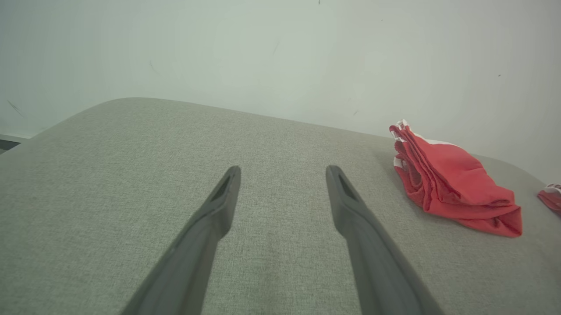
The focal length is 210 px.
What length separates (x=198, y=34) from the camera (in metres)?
0.526

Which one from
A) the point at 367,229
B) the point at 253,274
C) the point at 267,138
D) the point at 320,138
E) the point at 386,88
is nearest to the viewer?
the point at 367,229

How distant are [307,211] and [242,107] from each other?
47.5cm

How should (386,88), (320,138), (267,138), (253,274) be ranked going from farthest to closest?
(386,88) > (320,138) > (267,138) > (253,274)

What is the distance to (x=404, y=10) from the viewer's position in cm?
51.0

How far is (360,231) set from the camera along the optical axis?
0.233 feet

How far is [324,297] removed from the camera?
0.568 feet

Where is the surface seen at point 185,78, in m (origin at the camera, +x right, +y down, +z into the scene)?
(-0.263, -0.244, 0.579)

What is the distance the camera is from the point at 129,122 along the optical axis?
13.21 inches

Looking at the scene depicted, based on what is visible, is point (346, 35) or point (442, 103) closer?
point (346, 35)

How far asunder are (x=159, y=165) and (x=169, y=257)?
228 mm

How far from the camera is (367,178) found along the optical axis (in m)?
0.309

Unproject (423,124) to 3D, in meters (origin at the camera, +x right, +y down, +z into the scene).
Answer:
(0.453, -0.133, 0.670)

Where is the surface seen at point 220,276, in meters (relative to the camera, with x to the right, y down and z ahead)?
(-0.049, 0.089, 0.171)

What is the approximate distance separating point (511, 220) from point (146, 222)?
41.4cm

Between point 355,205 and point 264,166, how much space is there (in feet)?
0.700

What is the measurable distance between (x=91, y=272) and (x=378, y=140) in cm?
48.1

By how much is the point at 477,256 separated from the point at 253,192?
0.866 ft

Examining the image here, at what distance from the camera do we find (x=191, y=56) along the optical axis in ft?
1.811

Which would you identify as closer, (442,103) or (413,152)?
(413,152)

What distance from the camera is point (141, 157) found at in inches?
10.38

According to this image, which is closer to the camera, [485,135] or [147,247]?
[147,247]

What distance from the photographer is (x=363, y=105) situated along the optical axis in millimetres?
636
